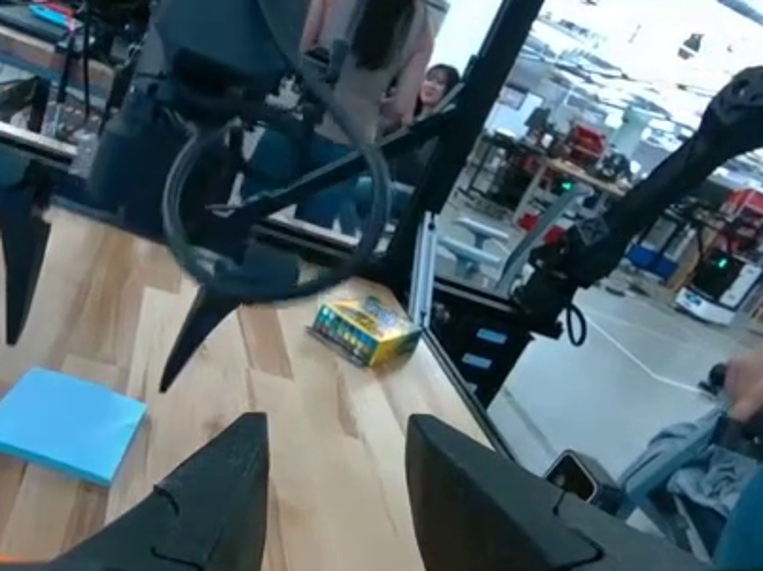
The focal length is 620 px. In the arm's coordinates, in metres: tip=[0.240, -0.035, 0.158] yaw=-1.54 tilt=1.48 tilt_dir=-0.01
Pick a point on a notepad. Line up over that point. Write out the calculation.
Notepad: at (63, 424)
Where the gripper would land: below the picture
Error right in the picture ≈ -0.088 m
Error up in the picture ≈ 0.210 m
Picture right, in the arm's axes = (cos(yaw), sin(yaw)) = (cos(-1.54), sin(-1.54)) = (0.031, -1.000)
Picture up, in the arm's axes = (-sin(yaw), cos(yaw)) = (1.000, 0.031)
Move = error right · picture right + error up · picture up = -0.088 · (0.031, -1.000) + 0.210 · (1.000, 0.031) = (0.207, 0.095) m
Goal = tip + move = (0.240, -0.035) + (0.207, 0.095) = (0.447, 0.060) m
Length of the move = √(0.207² + 0.095²) = 0.228 m
Lined up already (within 0.02 m)? 0.228 ≥ 0.02, so no
